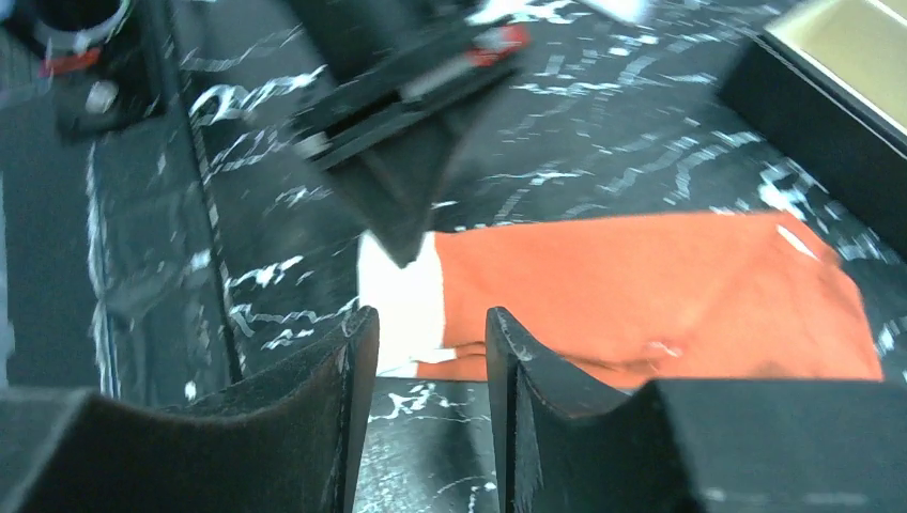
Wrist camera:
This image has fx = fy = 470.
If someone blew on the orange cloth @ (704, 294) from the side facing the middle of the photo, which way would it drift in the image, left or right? Right.
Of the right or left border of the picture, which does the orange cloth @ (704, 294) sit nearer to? Right.
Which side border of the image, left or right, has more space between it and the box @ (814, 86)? Left.
